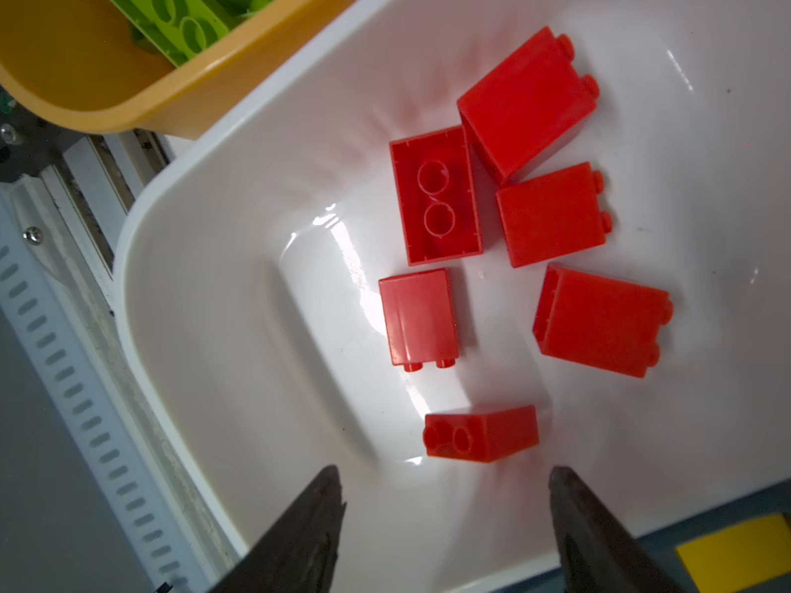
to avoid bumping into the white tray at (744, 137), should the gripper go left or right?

Left.

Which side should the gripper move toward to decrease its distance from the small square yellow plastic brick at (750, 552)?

Right.

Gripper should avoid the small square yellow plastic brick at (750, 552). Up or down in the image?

Up.

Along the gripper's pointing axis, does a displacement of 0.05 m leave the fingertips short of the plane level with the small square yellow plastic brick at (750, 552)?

No.

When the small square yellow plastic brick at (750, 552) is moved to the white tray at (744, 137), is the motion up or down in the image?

Up.

